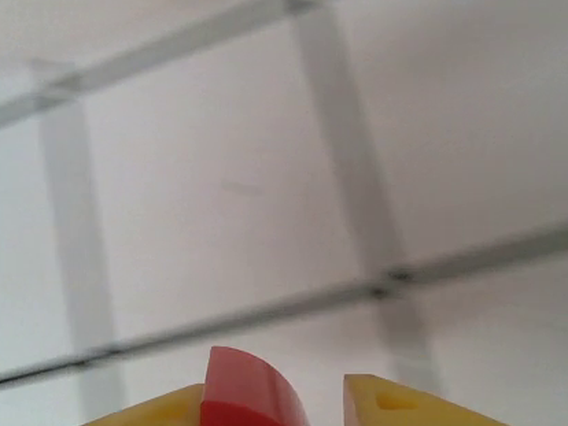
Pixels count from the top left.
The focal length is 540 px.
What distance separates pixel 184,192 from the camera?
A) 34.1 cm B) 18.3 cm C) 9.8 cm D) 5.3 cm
B

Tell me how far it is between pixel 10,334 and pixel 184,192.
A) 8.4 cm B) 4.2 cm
A

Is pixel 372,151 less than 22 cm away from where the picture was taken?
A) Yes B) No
A

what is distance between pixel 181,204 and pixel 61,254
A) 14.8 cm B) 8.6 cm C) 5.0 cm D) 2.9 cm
C

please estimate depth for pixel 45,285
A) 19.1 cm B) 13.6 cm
A

